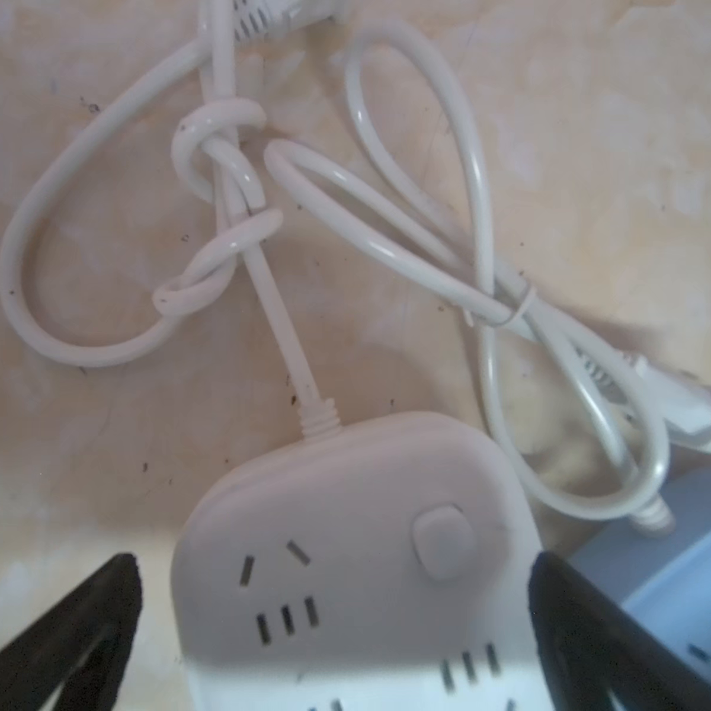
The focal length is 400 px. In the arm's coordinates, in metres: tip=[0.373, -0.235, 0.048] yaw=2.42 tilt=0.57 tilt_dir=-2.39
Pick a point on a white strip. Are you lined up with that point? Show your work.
White strip: at (347, 492)
Where the gripper would land: (328, 564)
Gap right in the picture ≈ 0.005 m
Gap up in the picture ≈ 0.017 m
Picture right, in the arm's axes = (cos(yaw), sin(yaw)) = (cos(2.42), sin(2.42)) = (-0.751, 0.661)
Picture up, in the arm's axes = (-sin(yaw), cos(yaw)) = (-0.661, -0.751)
Move = gap right * picture right + gap up * picture up = 0.005 * (-0.751, 0.661) + 0.017 * (-0.661, -0.751) = (-0.015, -0.009) m
Target = tip + move = (0.373, -0.235) + (-0.015, -0.009) = (0.358, -0.244) m
Length of the move = sqrt((-0.015)^2 + (-0.009)^2) = 0.017 m
Lined up (within 0.02 m)? 0.017 < 0.02, so yes
